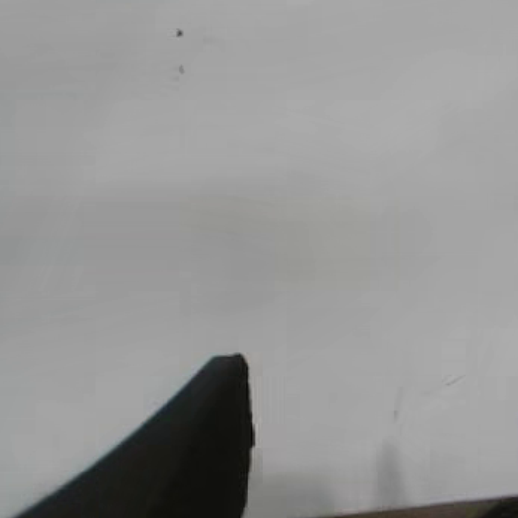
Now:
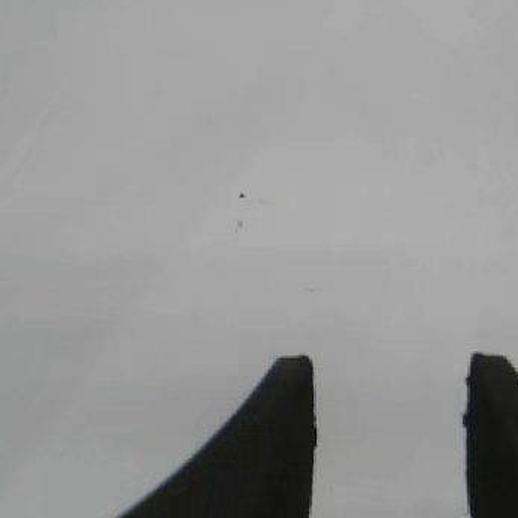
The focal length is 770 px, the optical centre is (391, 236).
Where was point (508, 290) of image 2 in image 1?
[495, 136]
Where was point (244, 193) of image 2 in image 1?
[181, 30]
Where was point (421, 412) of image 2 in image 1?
[402, 282]
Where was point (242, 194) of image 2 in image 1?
[180, 32]
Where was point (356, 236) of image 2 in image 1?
[318, 78]
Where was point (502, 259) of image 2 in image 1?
[487, 98]
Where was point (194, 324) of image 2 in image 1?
[141, 194]
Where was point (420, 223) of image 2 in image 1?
[391, 58]
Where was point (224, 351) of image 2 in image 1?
[178, 224]
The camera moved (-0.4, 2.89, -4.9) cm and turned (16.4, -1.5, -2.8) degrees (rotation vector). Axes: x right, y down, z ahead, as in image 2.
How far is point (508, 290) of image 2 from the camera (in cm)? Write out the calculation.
Match in image 1: (495, 136)
Lens distortion: small
Corrected for the turn = (495, 136) rotated by (-16.4, 1.5, 2.8) degrees = (516, 364)
Disparity in y = 364 − 290 = 74 px
Pixels from centre = 364 − 236 = 128 px
Depth = (focal length × move down − pixels from centre × move ahead) / disparity = (770 × 2.89 − 128 × (-4.9)) / 74 = (2225.3 − (-627.2)) / 74 = 2852.5 / 74 = 38.5 cm
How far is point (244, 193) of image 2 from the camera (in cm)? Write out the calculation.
Match in image 1: (181, 30)
Lens distortion: small
Corrected for the turn = (181, 30) rotated by (-16.4, 1.5, 2.8) degrees = (214, 247)
Disparity in y = 247 − 193 = 54 px
Pixels from centre = 247 − 236 = 11 px
Depth = (focal length × move down − pixels from centre × move ahead) / disparity = (770 × 2.89 − 11 × (-4.9)) / 54 = (2225.3 − (-53.9)) / 54 = 2279.2 / 54 = 42.2 cm
